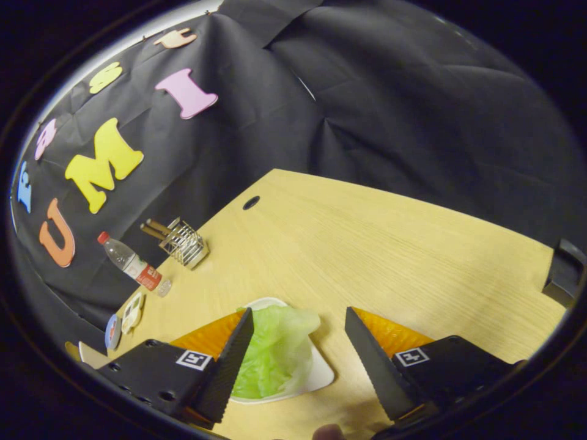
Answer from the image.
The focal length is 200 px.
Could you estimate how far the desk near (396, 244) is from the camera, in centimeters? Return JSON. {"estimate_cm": 18.9}
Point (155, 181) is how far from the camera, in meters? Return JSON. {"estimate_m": 0.625}
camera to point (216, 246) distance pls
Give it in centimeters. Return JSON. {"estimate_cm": 44.3}
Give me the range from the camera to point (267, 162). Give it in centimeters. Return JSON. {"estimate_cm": 80.6}
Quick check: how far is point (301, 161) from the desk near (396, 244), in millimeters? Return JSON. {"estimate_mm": 755}
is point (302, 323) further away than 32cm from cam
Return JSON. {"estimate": false}
